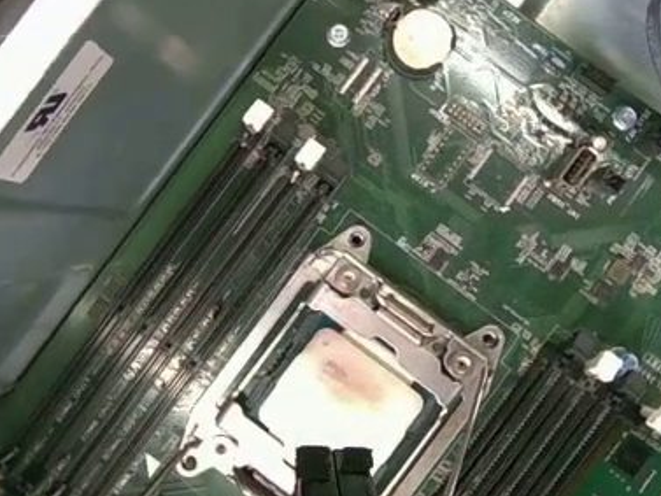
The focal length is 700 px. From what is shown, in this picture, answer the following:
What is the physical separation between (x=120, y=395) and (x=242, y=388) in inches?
1.64

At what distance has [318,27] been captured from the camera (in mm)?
234

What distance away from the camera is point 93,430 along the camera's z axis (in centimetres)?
23.2

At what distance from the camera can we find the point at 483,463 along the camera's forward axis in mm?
237

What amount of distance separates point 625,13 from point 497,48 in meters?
0.054

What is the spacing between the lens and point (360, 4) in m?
0.235

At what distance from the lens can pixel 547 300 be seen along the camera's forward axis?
0.787 feet

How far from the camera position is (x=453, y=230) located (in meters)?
0.238

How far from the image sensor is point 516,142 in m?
0.238

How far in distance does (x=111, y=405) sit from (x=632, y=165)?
0.194m

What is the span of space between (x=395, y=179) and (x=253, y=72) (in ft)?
0.198

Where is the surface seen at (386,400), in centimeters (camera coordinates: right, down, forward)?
(1.8, 4.9, 23.0)

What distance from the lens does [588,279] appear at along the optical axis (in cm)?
24.0

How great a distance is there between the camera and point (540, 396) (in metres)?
0.240

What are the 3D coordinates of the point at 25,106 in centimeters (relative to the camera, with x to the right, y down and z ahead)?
(-4.0, -1.8, 8.7)

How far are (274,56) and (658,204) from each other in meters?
0.140

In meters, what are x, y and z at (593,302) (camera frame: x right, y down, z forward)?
(0.088, 0.018, 0.241)

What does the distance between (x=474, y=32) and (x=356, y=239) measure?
0.081m
